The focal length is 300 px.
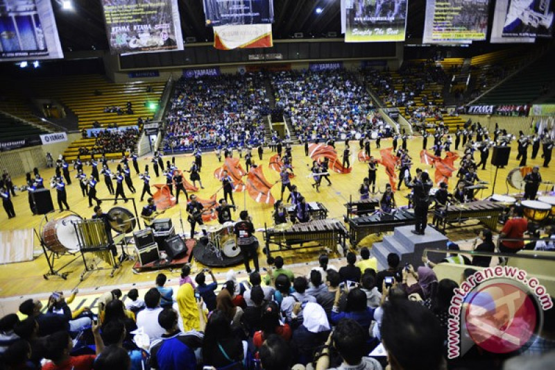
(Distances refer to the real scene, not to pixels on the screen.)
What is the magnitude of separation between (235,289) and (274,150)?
22.6m

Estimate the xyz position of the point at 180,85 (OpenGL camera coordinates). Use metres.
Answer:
(-11.53, 11.82, -35.78)

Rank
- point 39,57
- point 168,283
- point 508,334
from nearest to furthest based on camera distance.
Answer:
point 508,334 → point 168,283 → point 39,57

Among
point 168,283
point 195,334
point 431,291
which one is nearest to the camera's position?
point 195,334

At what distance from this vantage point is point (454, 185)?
13.2 meters

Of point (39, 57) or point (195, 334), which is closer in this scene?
point (195, 334)

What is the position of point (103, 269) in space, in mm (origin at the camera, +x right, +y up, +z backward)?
(-4635, -2249, -7980)

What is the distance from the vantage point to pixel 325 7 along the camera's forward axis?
24797mm

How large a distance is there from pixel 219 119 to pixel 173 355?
30786 mm

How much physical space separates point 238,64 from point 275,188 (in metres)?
27.9

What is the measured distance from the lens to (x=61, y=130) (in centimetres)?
2823

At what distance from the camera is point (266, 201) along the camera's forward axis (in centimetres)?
1187

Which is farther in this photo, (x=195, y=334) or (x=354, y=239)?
(x=354, y=239)

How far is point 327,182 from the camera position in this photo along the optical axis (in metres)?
14.7

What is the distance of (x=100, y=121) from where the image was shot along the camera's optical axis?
31.3m

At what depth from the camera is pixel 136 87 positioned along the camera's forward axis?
117 feet

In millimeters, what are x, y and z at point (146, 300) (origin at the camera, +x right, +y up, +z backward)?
(-1673, -1474, -3822)

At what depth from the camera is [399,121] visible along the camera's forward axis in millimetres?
32875

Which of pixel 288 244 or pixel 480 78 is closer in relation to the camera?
pixel 288 244

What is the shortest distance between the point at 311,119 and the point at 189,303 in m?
29.6

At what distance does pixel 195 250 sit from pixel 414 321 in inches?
292

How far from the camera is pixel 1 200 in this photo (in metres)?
16.2

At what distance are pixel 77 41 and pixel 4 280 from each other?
32480mm
